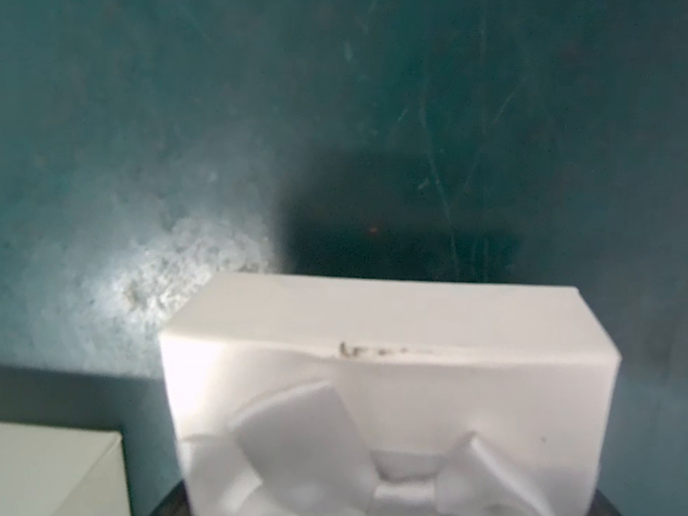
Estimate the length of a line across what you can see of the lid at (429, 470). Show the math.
Real span ≈ 6.7 cm
Opposite edges: (181, 470), (598, 470)
Span in pixels = 598 - 181 = 417 px
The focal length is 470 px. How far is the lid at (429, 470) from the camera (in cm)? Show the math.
Distance = focal length · real span / span in pixels = 470 · 6.7 / 417 = 7.6 cm
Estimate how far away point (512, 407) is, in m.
0.070
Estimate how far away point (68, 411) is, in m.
0.134
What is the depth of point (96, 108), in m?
0.110
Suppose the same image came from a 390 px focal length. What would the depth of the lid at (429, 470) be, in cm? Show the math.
Distance = focal length · real span / span in pixels = 390 · 6.7 / 417 = 6.3 cm
